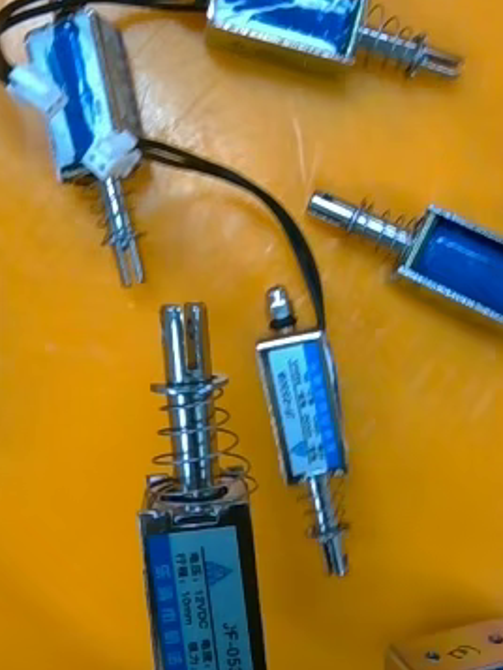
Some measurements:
Question: distance from camera to the point at (19, 578)? (Unit: centimeters) Round it. Answer in a sentence.
Answer: Along the camera's viewing axis, the point at (19, 578) is 16 cm out.

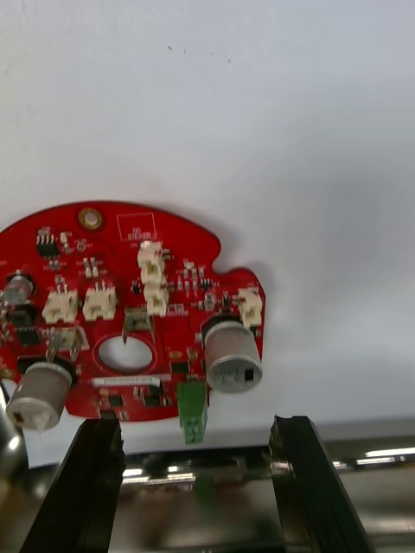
Question: distance from camera to the point at (230, 447)? (Unit: centimeters) Round it. Answer in a sentence.
Answer: Along the camera's viewing axis, the point at (230, 447) is 14 cm out.

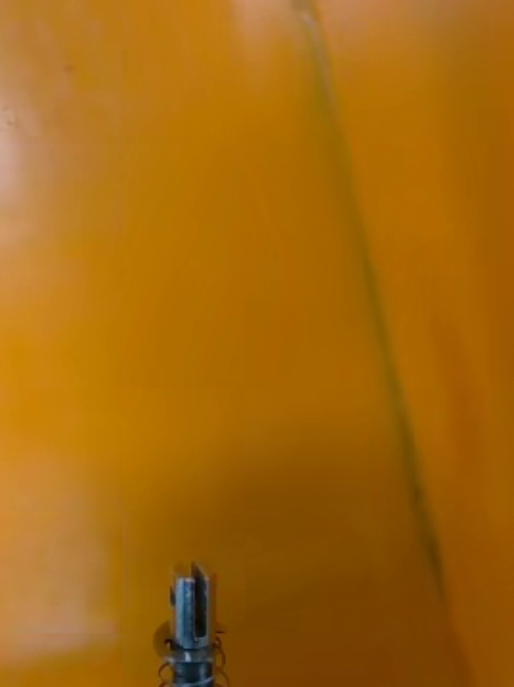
Question: distance from camera to the point at (203, 192)? (Unit: centimeters) Round it. Answer in a sentence.
Answer: Along the camera's viewing axis, the point at (203, 192) is 13 cm out.

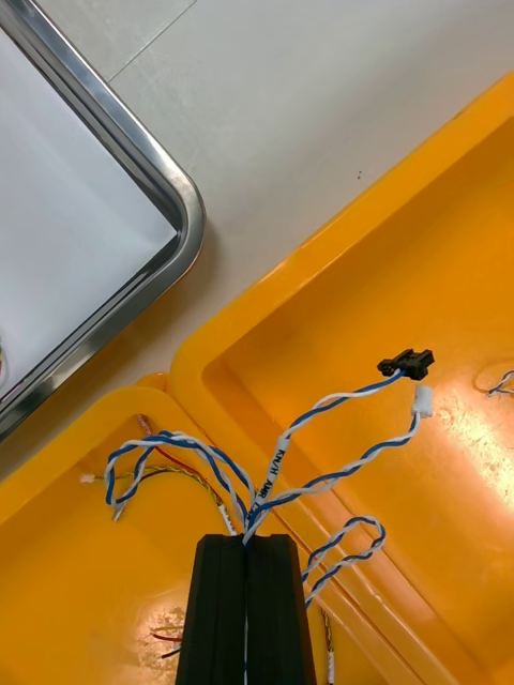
Question: distance from camera to the point at (138, 675)? (Unit: centimeters) Round it. Answer in a sentence.
Answer: Along the camera's viewing axis, the point at (138, 675) is 30 cm out.

